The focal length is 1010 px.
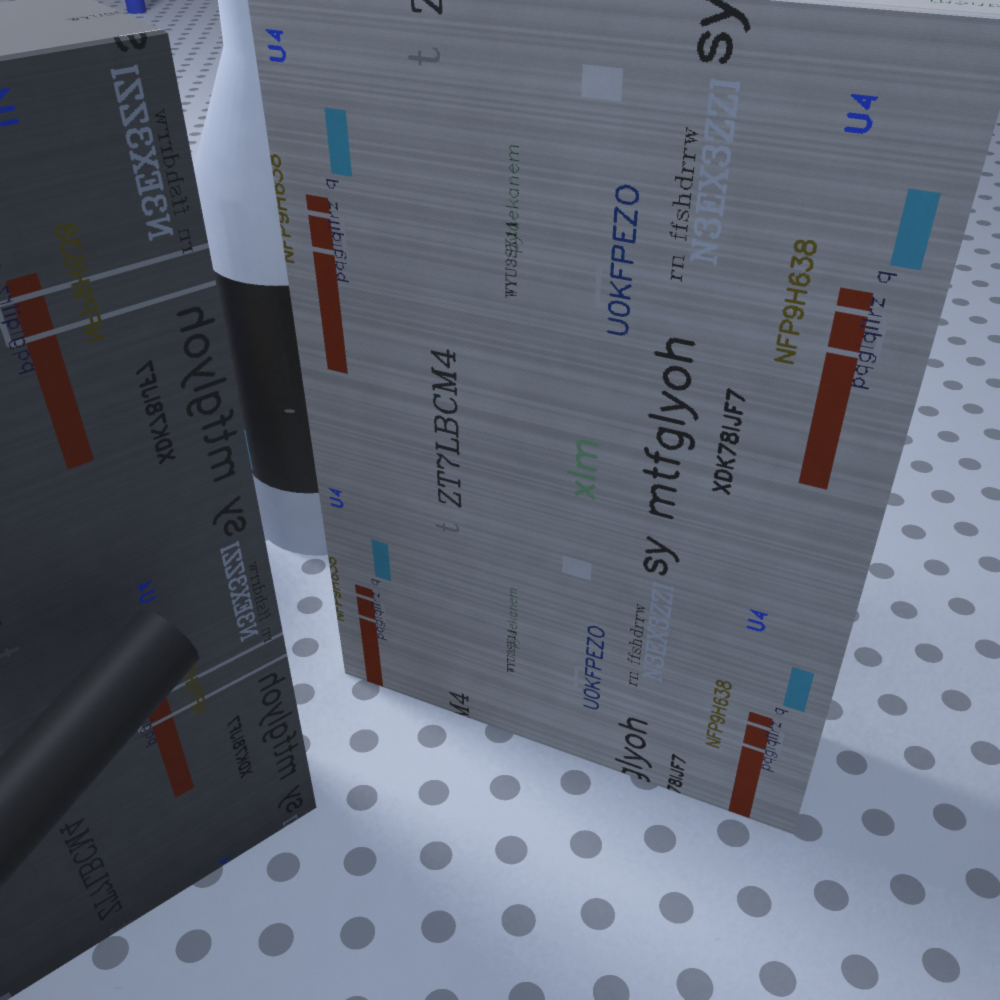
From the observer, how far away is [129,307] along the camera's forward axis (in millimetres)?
249

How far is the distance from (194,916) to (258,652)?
0.347ft

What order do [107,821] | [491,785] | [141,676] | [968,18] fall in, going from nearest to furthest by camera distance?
[968,18], [141,676], [107,821], [491,785]

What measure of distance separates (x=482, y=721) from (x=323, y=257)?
20.7cm

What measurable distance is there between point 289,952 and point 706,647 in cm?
17.9

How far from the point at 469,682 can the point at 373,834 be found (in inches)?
2.78

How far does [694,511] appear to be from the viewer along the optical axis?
31.9cm

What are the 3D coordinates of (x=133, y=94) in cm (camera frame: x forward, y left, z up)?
(22.6, 8.2, 9.1)

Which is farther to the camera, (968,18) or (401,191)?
(401,191)

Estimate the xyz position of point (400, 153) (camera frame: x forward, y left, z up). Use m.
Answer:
(0.292, 0.029, 0.100)

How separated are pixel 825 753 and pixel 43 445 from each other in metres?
0.320

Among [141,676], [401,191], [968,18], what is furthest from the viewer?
[401,191]

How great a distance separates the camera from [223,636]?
0.321 m

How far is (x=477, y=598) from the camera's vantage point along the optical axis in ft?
1.267

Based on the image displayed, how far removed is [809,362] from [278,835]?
0.861ft

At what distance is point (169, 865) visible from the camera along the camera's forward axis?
1.170ft

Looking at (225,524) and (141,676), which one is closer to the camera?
(141,676)

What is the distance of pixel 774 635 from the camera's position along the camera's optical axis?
334 mm

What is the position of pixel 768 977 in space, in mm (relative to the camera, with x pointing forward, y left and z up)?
(342, -91, -162)

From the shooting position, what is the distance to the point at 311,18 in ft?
0.919

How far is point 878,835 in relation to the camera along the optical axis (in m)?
0.385

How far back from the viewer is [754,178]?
0.830 ft

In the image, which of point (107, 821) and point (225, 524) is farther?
point (107, 821)
